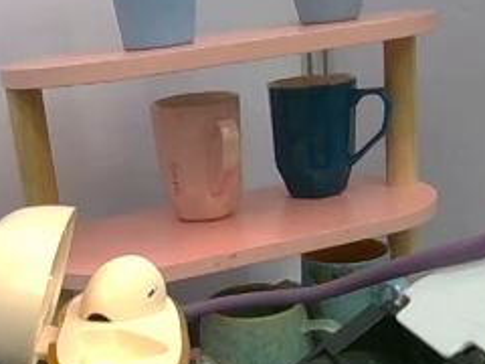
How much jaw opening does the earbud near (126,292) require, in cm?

1.4 cm.

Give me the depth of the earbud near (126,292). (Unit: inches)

5.0 in.

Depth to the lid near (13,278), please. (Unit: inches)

4.9 in.

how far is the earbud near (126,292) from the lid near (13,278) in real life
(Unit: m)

0.018 m.

